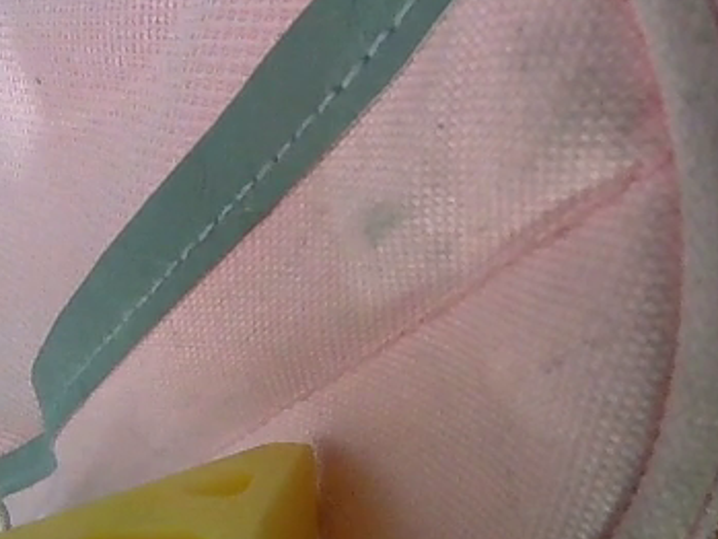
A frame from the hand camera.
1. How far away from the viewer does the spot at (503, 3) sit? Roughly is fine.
I'd say 7 cm.
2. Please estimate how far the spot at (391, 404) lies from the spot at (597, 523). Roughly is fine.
~3 cm
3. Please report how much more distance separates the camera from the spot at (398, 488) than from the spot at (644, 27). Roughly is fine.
My estimate is 3 cm.
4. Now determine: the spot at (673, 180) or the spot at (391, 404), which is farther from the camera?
The spot at (391, 404) is the farther one.
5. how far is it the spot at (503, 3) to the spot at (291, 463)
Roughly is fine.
About 5 cm, straight-line.
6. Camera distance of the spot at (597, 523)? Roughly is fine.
I'd say 7 cm.
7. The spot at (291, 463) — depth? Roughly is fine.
The spot at (291, 463) sits about 9 cm away.
